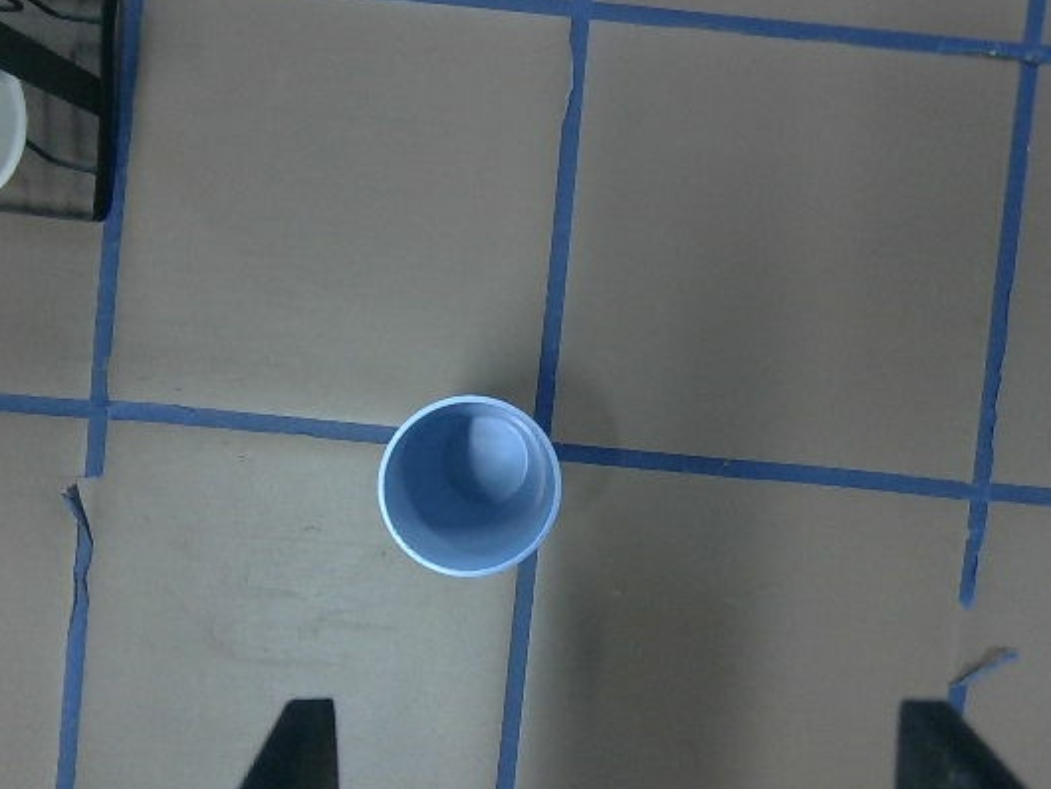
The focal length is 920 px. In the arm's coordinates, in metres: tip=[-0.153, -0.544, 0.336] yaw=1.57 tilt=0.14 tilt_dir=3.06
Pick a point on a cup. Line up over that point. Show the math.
Cup: pixel (468, 468)
Going straight down, the gripper lands at: (561, 512)
Gap right in the picture ≈ -0.050 m
Gap up in the picture ≈ 0.025 m
Picture right, in the arm's axes = (cos(yaw), sin(yaw)) = (cos(1.57), sin(1.57)) = (0.001, 1.000)
Picture up, in the arm's axes = (-sin(yaw), cos(yaw)) = (-1.000, 0.001)
Move = gap right * picture right + gap up * picture up = -0.050 * (0.001, 1.000) + 0.025 * (-1.000, 0.001) = (-0.025, -0.050) m
Target = tip + move = (-0.153, -0.544) + (-0.025, -0.050) = (-0.178, -0.594) m
Length of the move = sqrt((-0.025)^2 + (-0.050)^2) = 0.056 m
Lined up before moving (within 0.02 m)? 0.056 >= 0.02, so no
